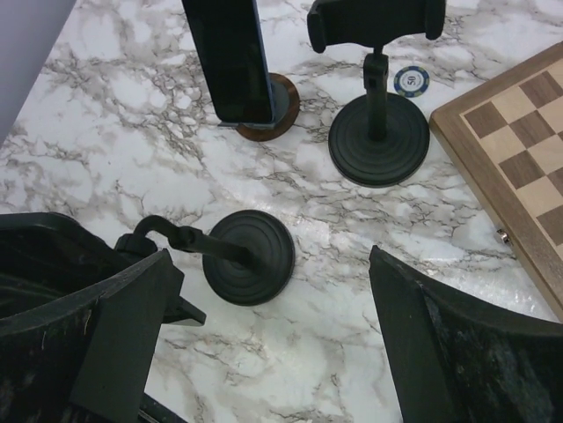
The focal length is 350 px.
the round brown stand seen at (252, 134) approach depth from the gripper tips:
28.0 cm.
the round brown stand seen at (252, 134) left/right from fingers:
3.1 cm left.
the phone stand seen at (284, 92) horizontal offset from tool tip:
0.9 cm right.
the phone stand seen at (284, 92) depth (from camera):
43.4 cm.
